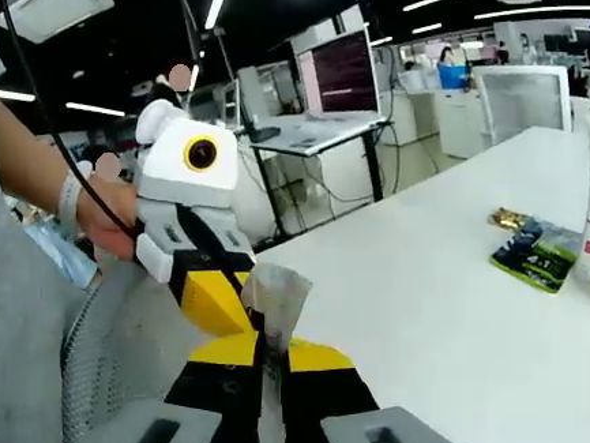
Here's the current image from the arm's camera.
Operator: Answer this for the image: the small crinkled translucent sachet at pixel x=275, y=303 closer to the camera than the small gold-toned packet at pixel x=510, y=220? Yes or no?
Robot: yes
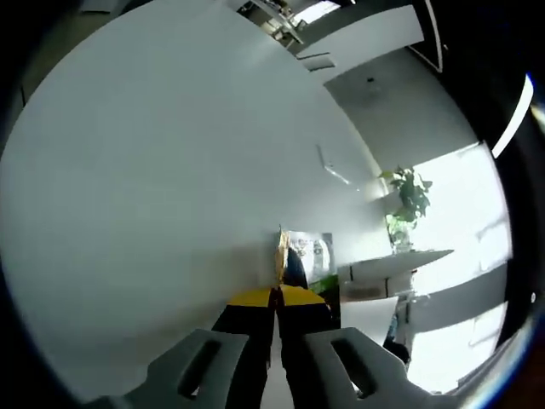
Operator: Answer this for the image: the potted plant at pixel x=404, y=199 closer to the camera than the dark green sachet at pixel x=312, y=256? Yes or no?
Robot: no
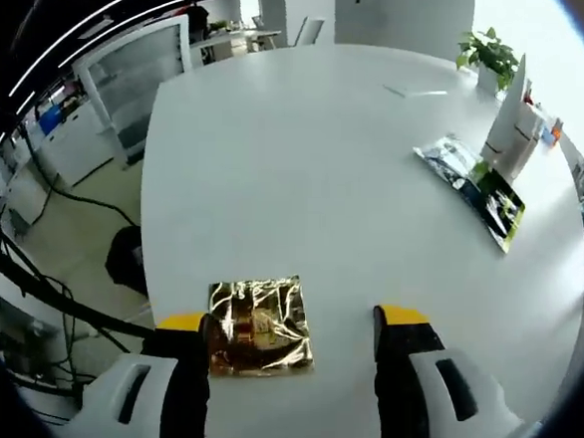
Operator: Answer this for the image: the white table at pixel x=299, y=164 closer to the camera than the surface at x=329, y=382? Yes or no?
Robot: no
